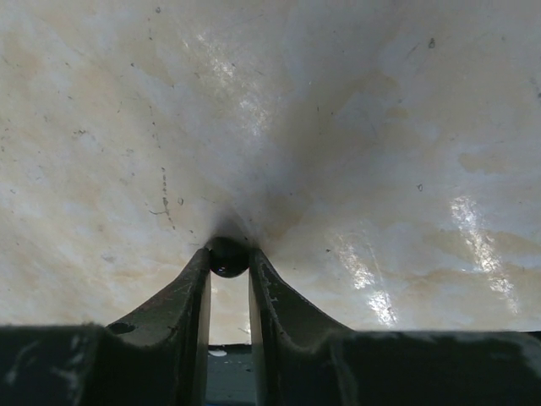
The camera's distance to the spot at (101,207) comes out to 6.4 inches.
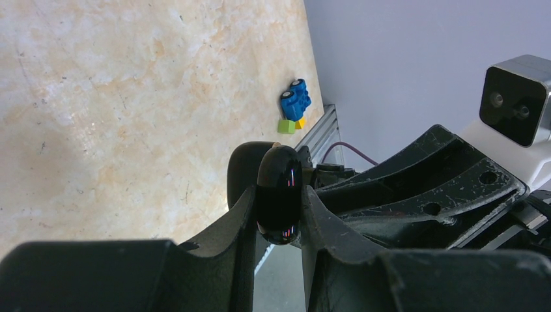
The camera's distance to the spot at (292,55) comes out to 23.9 inches.
